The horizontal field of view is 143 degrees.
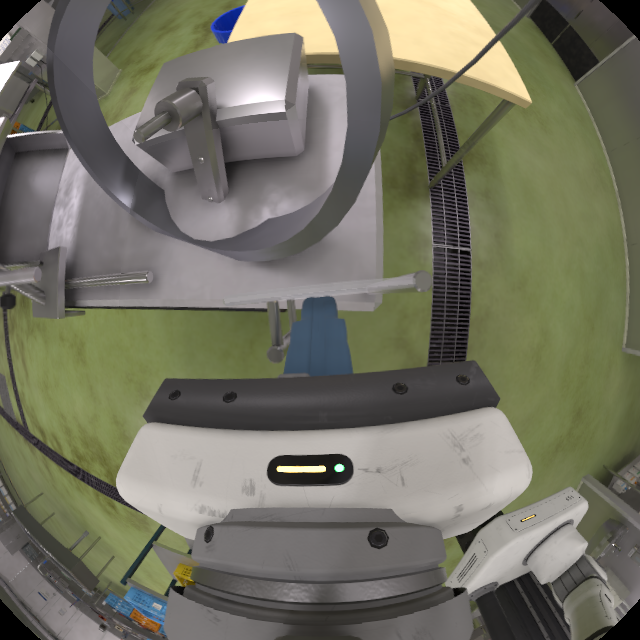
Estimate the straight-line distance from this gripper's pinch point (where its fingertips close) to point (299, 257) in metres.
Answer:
0.177

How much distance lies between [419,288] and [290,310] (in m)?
0.146

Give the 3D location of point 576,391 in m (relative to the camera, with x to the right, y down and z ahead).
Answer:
(1.983, 0.553, 1.208)

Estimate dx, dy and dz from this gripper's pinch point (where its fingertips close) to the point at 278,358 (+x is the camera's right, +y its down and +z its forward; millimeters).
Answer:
(-27, 31, 0)

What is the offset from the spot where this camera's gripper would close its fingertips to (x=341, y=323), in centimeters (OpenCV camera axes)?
(1.1, 0.8, -3.6)

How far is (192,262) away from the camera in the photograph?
0.328 m

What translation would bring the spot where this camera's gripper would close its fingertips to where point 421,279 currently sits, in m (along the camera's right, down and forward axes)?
(0.054, -0.015, -0.036)

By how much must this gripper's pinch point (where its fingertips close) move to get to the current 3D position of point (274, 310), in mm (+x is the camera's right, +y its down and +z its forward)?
(-31, 0, 5)

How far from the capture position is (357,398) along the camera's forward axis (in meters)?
0.068

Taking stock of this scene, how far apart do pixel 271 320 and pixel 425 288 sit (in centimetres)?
10.0

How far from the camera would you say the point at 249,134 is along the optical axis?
0.243m

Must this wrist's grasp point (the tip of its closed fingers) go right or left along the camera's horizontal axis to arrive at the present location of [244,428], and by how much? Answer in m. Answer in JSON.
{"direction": "left", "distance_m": 0.021}

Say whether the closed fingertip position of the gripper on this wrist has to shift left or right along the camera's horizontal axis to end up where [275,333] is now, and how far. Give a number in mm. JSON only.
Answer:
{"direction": "left", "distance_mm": 30}

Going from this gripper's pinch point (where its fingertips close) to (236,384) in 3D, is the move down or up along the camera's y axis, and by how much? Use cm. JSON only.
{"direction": "down", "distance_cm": 2.7}

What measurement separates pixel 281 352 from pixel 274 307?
0.030m

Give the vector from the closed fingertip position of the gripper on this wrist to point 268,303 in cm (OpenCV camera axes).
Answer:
(-3.5, -0.5, 0.5)

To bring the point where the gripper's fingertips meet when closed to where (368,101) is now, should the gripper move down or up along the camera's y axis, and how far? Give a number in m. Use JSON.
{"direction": "up", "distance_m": 0.116}

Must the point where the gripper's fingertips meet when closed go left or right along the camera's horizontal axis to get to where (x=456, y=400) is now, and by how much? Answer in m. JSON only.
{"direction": "right", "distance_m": 0.038}

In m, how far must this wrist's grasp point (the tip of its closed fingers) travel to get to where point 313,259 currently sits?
0.173

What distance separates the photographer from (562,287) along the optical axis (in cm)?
115.2
